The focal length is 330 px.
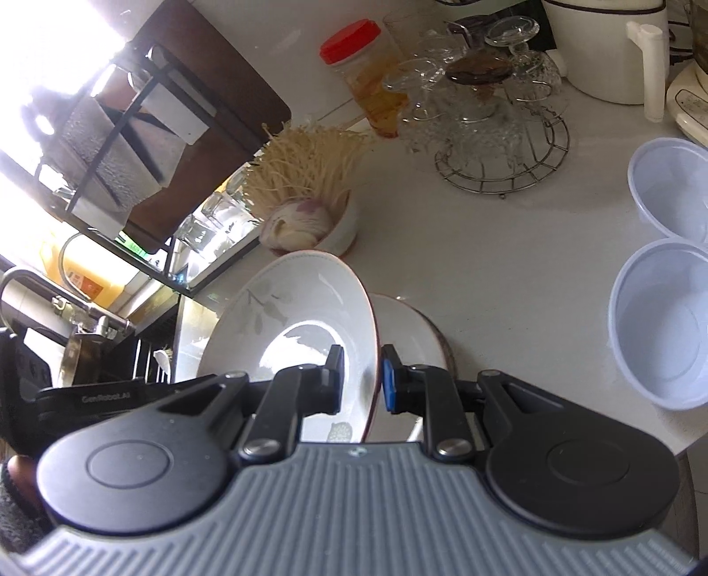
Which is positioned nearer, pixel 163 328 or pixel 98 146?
pixel 98 146

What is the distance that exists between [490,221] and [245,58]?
0.427 m

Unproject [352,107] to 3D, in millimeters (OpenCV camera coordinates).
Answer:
(-12, -282, 515)

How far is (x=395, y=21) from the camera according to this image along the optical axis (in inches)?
14.06

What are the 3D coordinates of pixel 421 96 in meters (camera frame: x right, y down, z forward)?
(0.059, -0.165, 0.275)

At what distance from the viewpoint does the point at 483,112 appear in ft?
0.810

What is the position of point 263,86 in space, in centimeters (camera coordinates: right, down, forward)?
(-13.9, -26.9, 40.9)

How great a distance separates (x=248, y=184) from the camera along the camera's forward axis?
0.372 m

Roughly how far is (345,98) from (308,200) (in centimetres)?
27.9

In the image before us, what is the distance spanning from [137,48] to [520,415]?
49.4 cm

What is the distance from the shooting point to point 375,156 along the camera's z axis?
0.462 metres

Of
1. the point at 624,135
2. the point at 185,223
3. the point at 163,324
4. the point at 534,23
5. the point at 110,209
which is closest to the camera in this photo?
the point at 534,23

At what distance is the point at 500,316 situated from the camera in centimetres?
25.7

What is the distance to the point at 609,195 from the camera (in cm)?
24.2

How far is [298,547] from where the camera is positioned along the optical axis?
3.2 centimetres

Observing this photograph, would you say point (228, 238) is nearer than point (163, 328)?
Yes

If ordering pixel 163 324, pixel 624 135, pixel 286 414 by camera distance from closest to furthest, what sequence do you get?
1. pixel 286 414
2. pixel 624 135
3. pixel 163 324

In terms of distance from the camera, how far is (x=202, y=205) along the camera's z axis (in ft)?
1.704

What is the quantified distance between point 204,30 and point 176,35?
0.042 m

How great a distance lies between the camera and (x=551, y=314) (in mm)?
233

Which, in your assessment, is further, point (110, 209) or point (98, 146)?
point (110, 209)

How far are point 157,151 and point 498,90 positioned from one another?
1.376 ft
